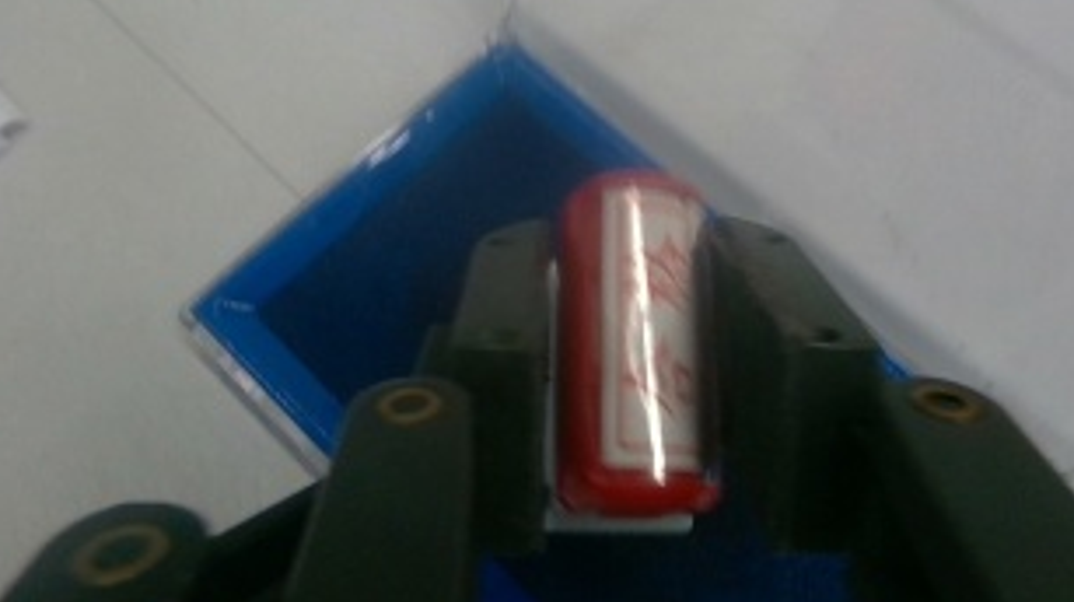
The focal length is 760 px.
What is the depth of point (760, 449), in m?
0.078
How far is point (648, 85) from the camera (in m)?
0.178
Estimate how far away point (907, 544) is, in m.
0.062
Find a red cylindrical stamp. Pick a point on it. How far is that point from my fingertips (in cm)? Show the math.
Where the fingertips would meet: pixel (622, 284), depth ≈ 11.2 cm
Red cylindrical stamp: pixel (631, 467), depth ≈ 8.4 cm
Forward = object depth - fingertip depth = 8.4 - 11.2 = -2.8 cm
Right of the fingertips ≈ -0.1 cm
Down from the fingertips ≈ 1.8 cm
Straight-line distance = sqrt(forward^2 + right^2 + down^2) = sqrt((-2.8)^2 + (-0.1)^2 + 1.8^2) = 3.3 cm
